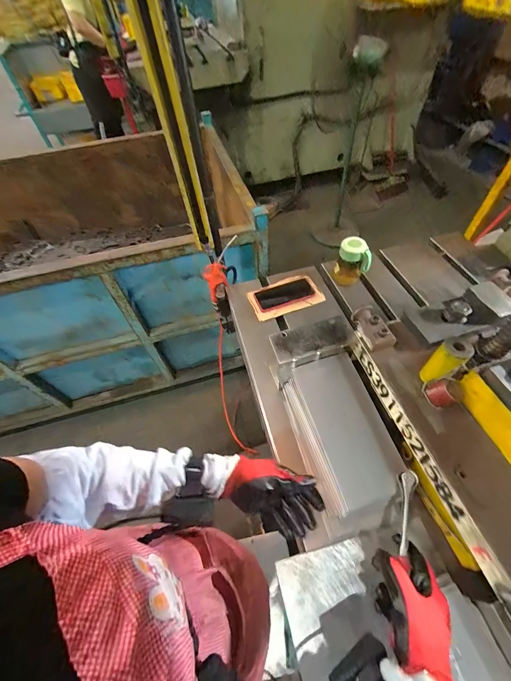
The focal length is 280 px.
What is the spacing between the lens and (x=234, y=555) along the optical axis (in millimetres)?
514

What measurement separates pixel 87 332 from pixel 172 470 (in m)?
1.078

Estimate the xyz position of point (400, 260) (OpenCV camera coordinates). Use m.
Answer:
(0.467, -0.258, 0.917)

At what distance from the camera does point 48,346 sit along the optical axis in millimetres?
1251

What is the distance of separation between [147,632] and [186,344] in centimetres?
138.4

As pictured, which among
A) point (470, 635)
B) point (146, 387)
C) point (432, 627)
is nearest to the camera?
point (432, 627)

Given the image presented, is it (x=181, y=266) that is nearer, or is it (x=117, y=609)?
(x=117, y=609)

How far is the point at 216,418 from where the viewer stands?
5.637 feet

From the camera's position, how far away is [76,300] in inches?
44.23

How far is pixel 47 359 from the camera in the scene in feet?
4.111

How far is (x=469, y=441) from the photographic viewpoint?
425 millimetres

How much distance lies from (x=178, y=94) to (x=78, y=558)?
80.4cm

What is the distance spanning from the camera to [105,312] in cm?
119.4

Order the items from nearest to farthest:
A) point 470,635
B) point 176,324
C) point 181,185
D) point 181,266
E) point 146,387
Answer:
point 470,635 → point 181,185 → point 181,266 → point 176,324 → point 146,387

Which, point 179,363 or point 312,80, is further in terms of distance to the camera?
point 312,80

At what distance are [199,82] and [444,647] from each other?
9.401 feet

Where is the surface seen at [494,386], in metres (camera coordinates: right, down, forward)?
(0.342, 0.066, 0.406)

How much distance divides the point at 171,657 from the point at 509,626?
0.428m

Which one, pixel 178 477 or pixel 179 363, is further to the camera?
pixel 179 363

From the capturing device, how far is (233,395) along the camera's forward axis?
1699mm

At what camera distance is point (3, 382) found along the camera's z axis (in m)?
1.294

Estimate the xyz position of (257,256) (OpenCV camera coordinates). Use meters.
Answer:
(0.007, -0.328, 1.103)

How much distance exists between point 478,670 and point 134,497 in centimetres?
49.5
